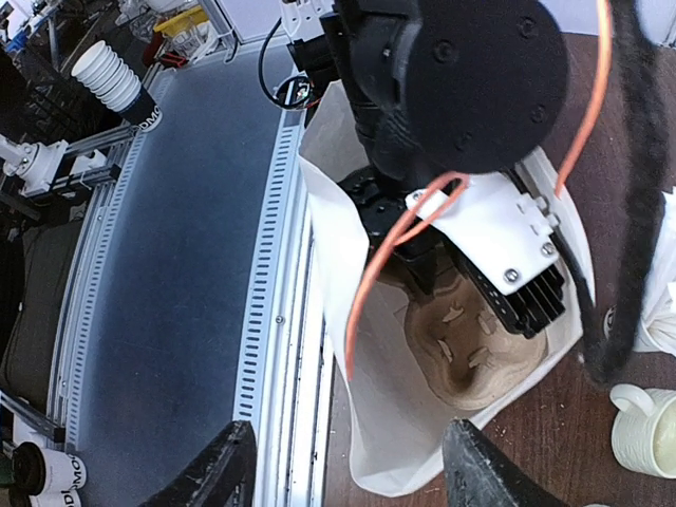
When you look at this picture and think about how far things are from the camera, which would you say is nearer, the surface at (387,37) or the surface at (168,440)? surface at (387,37)
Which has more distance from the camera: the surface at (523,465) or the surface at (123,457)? surface at (123,457)
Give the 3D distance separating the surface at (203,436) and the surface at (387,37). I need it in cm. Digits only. 49.4
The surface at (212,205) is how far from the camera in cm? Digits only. 54.3
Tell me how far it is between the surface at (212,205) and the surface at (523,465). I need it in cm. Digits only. 56.4
